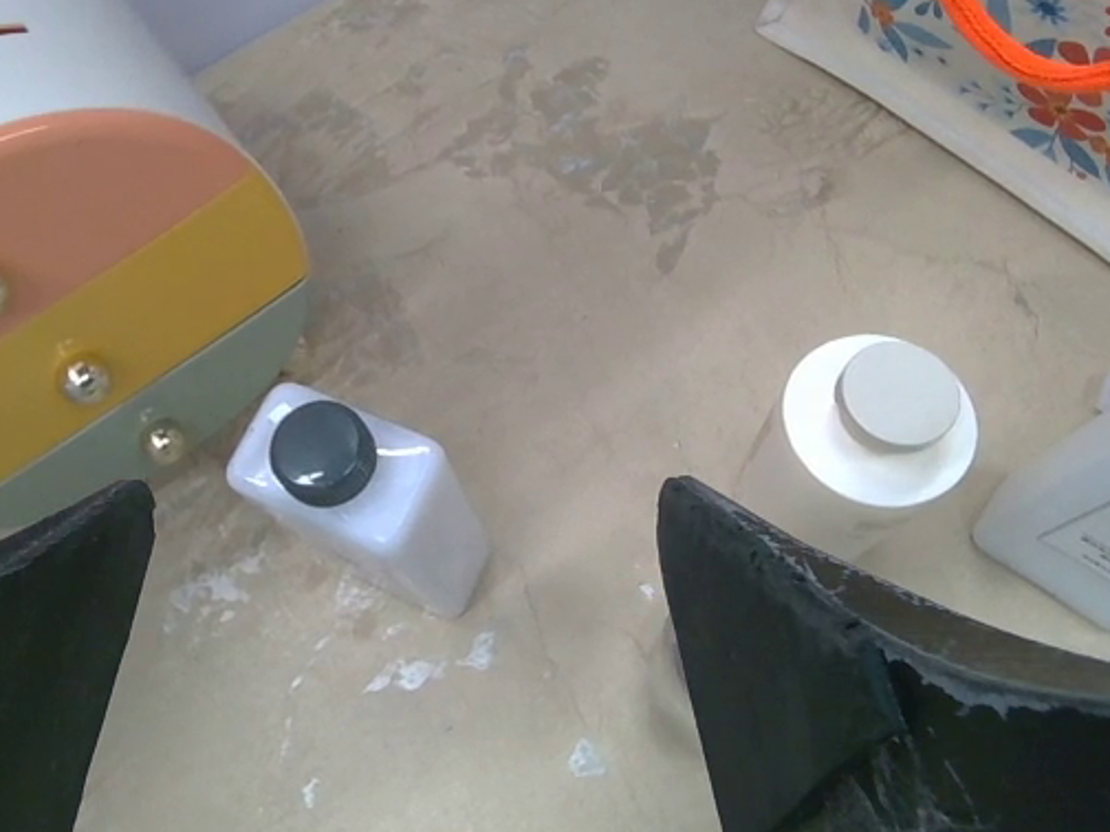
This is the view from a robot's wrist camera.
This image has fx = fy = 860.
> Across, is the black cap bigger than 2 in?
no
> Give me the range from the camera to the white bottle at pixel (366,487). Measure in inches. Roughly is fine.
about 12 in
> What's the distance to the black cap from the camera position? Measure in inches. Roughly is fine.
about 11 in
